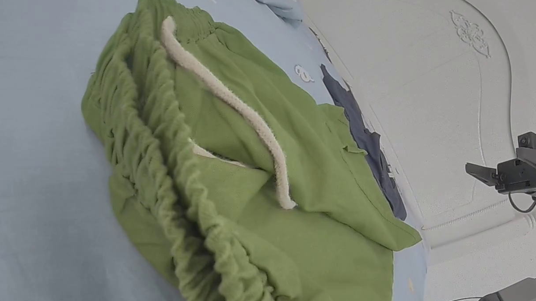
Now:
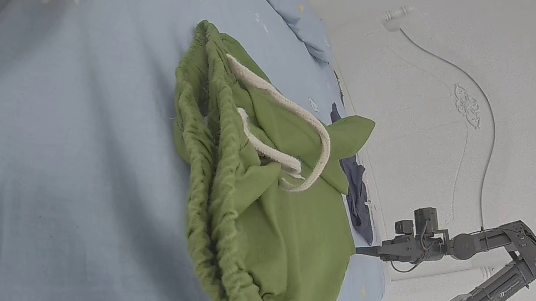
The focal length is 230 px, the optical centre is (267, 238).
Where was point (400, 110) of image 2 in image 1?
[397, 54]
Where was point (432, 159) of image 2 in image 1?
[447, 102]
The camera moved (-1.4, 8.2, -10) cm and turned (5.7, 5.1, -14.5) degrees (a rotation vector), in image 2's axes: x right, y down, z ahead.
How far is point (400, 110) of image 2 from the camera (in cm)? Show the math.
In image 1: (397, 54)
Lens distortion: too large to triangulate
Estimated depth ≈ 87.0 cm
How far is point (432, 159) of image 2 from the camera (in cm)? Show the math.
In image 1: (447, 102)
Lens distortion: too large to triangulate
Estimated depth ≈ 80.6 cm
